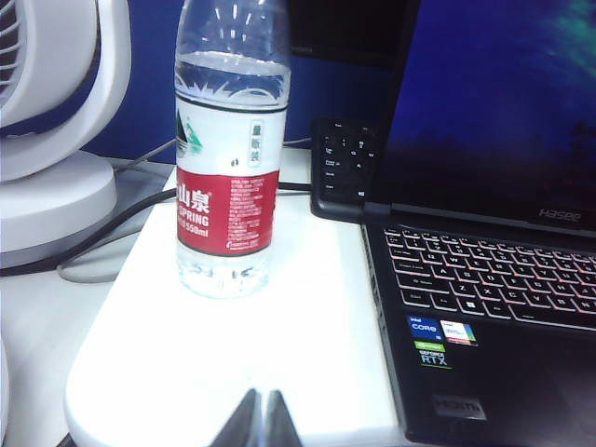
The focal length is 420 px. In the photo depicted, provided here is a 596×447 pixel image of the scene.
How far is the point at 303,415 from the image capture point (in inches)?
8.24

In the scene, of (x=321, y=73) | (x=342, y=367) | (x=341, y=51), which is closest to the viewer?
(x=342, y=367)

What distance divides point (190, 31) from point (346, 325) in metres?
0.193

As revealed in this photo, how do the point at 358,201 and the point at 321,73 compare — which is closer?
the point at 358,201

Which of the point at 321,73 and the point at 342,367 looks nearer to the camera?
the point at 342,367

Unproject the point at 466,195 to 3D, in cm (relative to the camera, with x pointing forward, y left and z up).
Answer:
(38.7, -14.6, 2.7)

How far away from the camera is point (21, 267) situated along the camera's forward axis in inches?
13.73

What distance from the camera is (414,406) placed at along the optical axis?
0.208m

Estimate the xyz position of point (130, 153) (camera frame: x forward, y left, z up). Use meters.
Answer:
(0.596, 0.246, 0.101)

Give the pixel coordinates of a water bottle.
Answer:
(228, 148)

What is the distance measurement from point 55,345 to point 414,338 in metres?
0.233

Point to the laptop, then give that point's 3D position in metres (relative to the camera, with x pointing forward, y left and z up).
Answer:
(483, 307), at (0.286, -0.120, -0.056)

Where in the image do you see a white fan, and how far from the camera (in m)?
(67, 56), 0.333 m

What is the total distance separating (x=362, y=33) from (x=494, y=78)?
0.493 feet

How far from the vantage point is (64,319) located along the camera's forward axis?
0.995ft

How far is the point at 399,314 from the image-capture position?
268 millimetres

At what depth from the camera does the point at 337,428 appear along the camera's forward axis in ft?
0.671

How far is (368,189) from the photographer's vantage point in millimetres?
391

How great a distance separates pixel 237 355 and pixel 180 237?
0.085 m

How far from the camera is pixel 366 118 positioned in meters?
0.604
